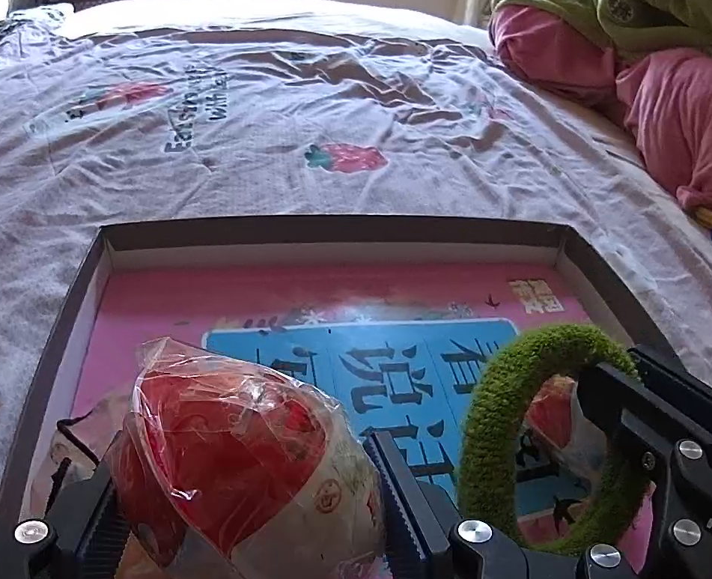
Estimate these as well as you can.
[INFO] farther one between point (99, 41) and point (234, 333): Point (99, 41).
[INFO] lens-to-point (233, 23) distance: 80 centimeters.
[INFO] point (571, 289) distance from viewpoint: 28 centimeters.
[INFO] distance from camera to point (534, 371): 12 centimeters.
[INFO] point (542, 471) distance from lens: 18 centimeters.
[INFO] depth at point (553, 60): 76 centimeters.
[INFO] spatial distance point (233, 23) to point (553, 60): 63 centimeters.
